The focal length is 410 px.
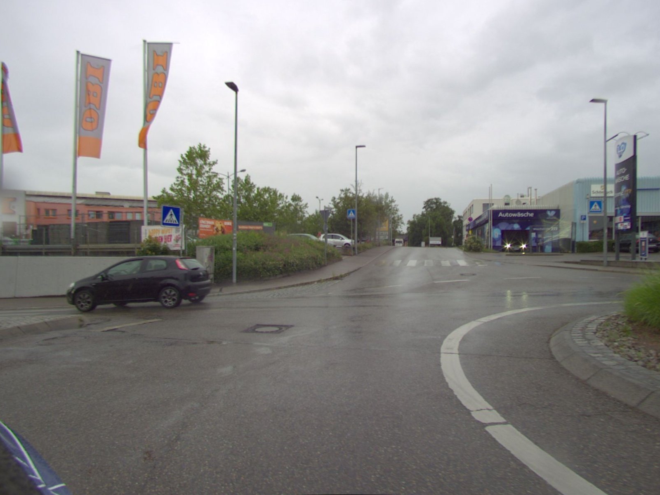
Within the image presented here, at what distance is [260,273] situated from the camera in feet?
58.6

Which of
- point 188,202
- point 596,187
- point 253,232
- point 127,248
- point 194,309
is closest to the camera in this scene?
point 194,309

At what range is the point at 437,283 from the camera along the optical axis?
15.9 m

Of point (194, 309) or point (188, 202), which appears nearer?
point (194, 309)

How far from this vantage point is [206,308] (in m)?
11.3

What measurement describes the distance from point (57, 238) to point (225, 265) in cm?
1200

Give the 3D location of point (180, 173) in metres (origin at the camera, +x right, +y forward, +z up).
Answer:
(-14.32, 40.26, 6.90)

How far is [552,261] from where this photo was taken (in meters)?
23.6

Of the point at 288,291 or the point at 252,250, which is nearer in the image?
the point at 288,291

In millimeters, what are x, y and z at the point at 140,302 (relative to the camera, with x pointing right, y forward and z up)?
(-5224, 11618, -1475)

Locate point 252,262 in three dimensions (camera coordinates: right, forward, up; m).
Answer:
(-3.37, 18.20, -0.63)

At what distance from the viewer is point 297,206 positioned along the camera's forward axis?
7841 cm

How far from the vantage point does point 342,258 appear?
87.4 ft

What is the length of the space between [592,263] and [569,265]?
3.64 feet

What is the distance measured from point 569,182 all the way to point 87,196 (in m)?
75.7

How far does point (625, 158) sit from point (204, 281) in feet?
70.8

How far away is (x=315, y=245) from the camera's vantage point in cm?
2385

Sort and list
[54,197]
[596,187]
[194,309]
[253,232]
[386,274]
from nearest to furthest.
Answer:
[194,309] < [386,274] < [253,232] < [596,187] < [54,197]

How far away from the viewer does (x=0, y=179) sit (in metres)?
19.5

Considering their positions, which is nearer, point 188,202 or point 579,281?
point 579,281

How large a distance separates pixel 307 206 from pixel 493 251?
4706cm

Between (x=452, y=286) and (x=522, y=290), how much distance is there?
2589mm

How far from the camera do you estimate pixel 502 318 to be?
841 centimetres
